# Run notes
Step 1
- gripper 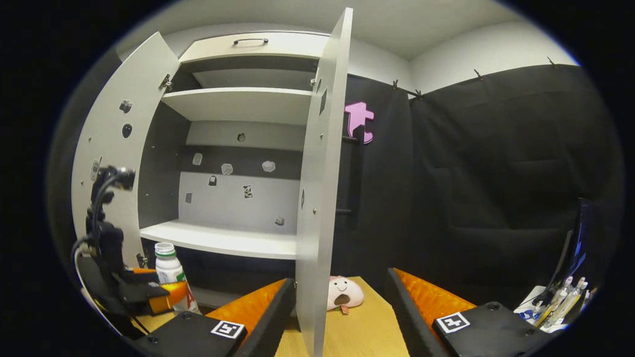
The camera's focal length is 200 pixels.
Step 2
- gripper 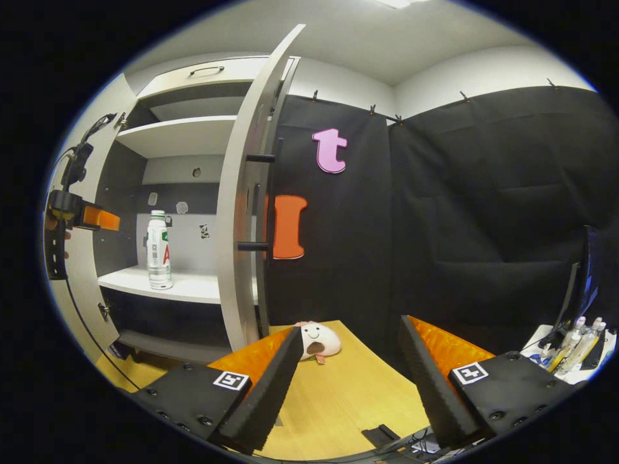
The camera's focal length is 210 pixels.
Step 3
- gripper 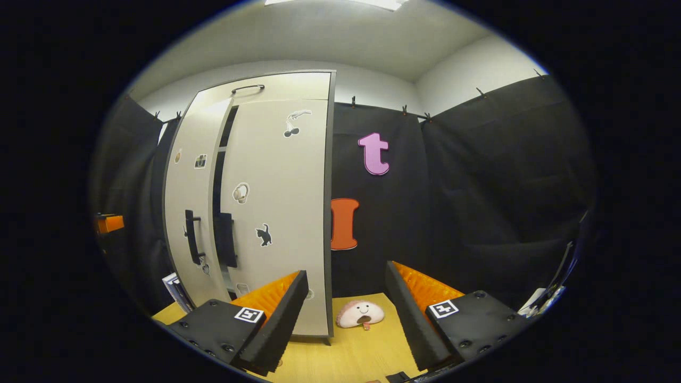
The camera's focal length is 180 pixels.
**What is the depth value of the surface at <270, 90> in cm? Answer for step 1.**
47.7cm

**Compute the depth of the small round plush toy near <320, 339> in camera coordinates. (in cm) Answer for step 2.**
62.0cm

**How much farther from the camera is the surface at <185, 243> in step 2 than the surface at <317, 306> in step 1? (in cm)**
46.2cm

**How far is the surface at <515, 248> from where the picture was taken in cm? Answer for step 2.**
48.2cm

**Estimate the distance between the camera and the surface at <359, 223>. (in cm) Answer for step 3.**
92.2cm

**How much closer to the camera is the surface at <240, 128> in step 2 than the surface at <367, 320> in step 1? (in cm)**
35.2cm

